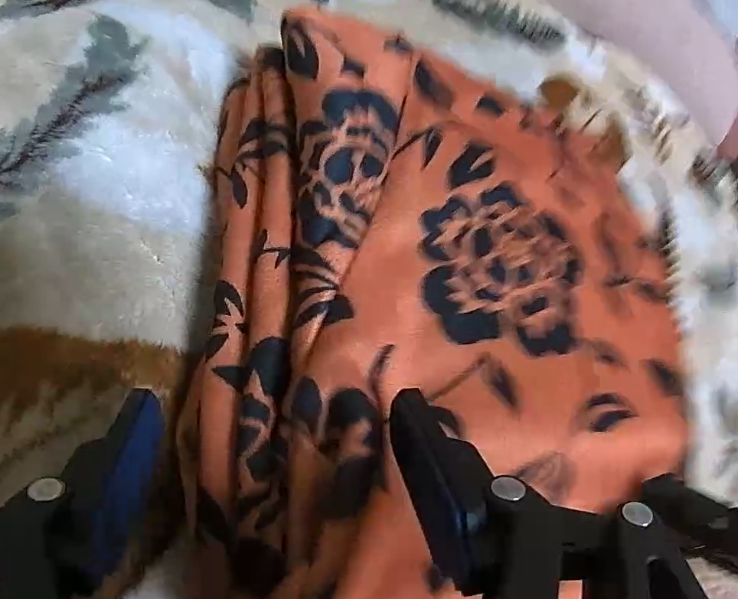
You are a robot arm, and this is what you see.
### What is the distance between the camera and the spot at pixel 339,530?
Approx. 3.9 inches.

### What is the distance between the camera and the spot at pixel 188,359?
Approx. 5.4 inches.

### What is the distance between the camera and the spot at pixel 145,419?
Approx. 3.6 inches.

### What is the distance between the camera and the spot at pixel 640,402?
Approx. 6.7 inches.

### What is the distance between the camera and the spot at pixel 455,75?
Approx. 7.5 inches.

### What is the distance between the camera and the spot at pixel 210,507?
Approx. 4.4 inches.

